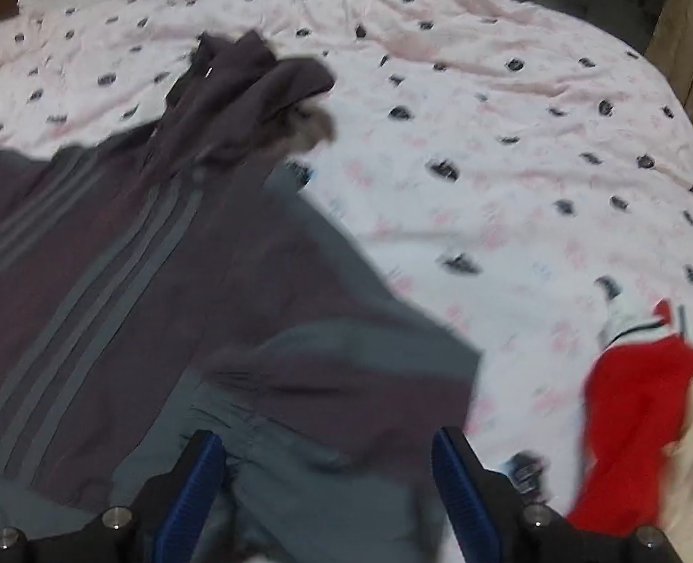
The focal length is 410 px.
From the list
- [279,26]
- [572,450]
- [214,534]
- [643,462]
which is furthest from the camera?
[279,26]

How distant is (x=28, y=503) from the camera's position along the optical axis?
0.12 m

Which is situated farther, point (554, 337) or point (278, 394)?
point (554, 337)

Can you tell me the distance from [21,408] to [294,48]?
71.0 centimetres

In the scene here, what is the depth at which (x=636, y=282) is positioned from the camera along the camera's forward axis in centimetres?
31.5

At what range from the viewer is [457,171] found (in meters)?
0.38

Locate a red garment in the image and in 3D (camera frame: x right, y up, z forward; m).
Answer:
(632, 413), at (0.170, -0.072, 0.189)

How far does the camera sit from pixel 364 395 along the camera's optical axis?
19.3 cm

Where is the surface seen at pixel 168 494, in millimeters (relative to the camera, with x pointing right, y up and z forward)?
(-39, -46, 76)

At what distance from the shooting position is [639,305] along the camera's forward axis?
294mm

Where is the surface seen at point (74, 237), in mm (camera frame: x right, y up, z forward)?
(-187, 36, 239)

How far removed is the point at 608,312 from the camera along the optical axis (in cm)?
28.2

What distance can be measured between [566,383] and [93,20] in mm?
1174

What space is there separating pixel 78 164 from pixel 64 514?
0.891ft

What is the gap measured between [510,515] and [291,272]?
0.18m

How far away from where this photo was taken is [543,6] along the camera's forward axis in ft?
2.12

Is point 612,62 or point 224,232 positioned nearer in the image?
point 224,232

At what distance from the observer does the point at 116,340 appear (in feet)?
0.62
